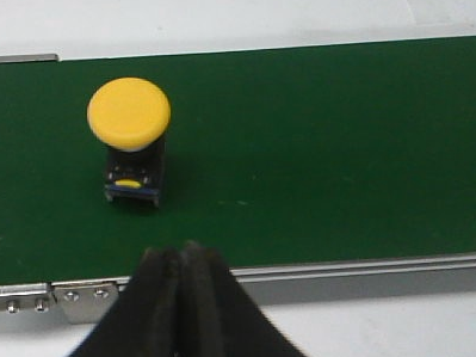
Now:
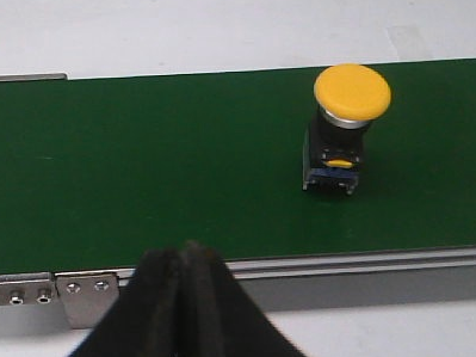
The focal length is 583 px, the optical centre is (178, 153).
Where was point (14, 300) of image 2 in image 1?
[11, 309]
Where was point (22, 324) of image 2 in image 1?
[19, 321]
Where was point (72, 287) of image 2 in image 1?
[70, 295]
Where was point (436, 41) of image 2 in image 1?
[454, 0]
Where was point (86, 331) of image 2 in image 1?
[85, 328]
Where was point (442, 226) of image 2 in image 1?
[457, 229]
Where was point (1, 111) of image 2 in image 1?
out of view
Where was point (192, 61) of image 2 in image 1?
[193, 24]
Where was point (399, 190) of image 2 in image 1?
[413, 188]
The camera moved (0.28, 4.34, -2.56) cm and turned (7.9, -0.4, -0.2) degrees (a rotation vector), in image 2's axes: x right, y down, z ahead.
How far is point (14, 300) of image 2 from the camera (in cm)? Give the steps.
Match in image 1: (11, 309)
Lens distortion: small
Without the rotation = (11, 309) rotated by (-7.9, 0.4, 0.2) degrees = (7, 398)
Shift in y = 398 - 300 = 98 px
Pixels from centre = 398 - 153 = 245 px
Depth = (focal length * move down - pixels from centre * move ahead) / shift = (583 * 4.34 - 245 * (-2.56)) / 98 = (2530.22 - (-627.2)) / 98 = 3157.42 / 98 = 32.2 cm
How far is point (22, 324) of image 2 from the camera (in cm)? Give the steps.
Match in image 1: (19, 321)
Lens distortion: small
Without the rotation = (19, 321) rotated by (-7.9, 0.4, 0.2) degrees = (15, 411)
Shift in y = 411 - 324 = 87 px
Pixels from centre = 411 - 153 = 258 px
Depth = (focal length * move down - pixels from centre * move ahead) / shift = (583 * 4.34 - 258 * (-2.56)) / 87 = (2530.22 - (-660.48)) / 87 = 3190.7 / 87 = 36.7 cm
